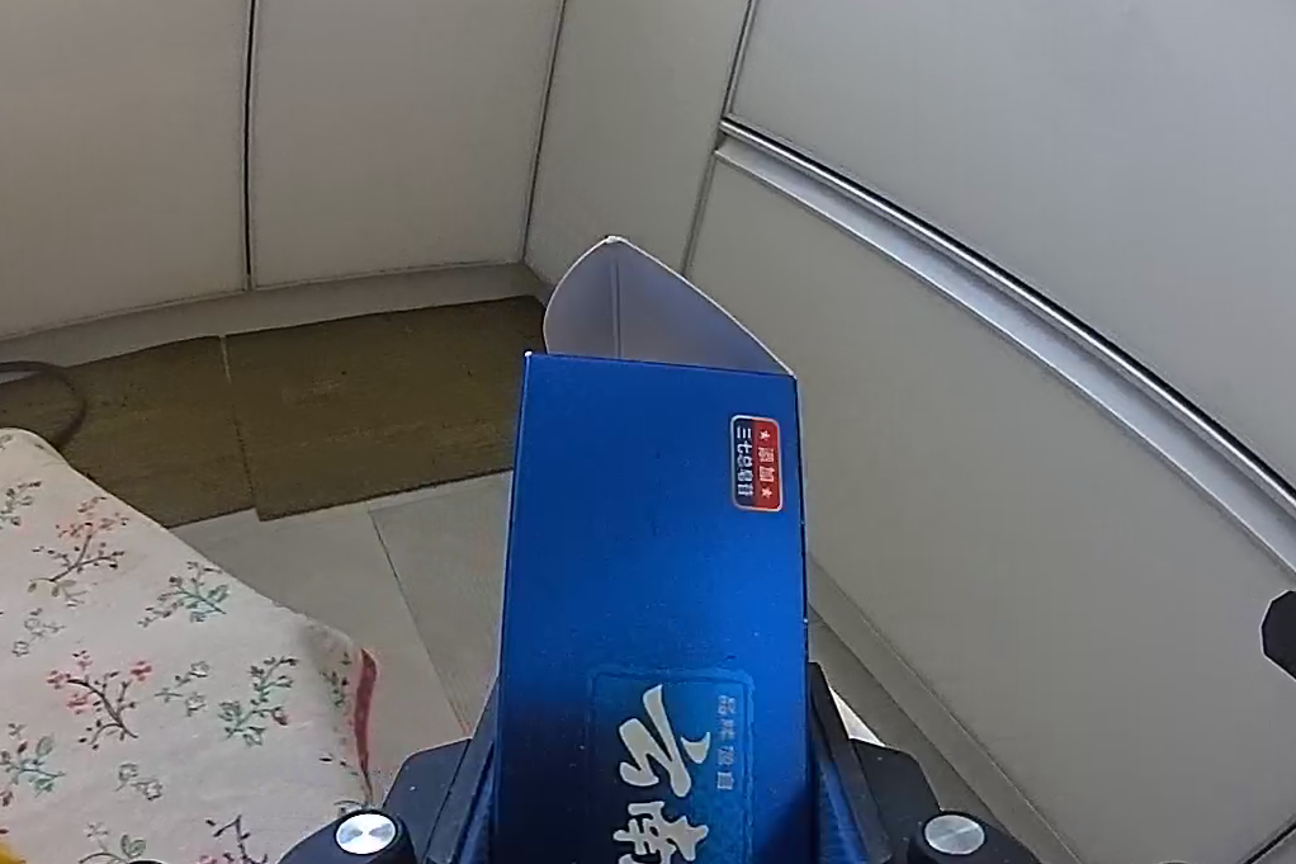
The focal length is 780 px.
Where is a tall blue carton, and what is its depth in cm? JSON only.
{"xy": [654, 815], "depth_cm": 8.9}
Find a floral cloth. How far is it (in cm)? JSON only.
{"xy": [98, 699], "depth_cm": 27.0}
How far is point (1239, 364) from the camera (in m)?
0.351
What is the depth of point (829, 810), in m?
0.086
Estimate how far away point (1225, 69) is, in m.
0.306
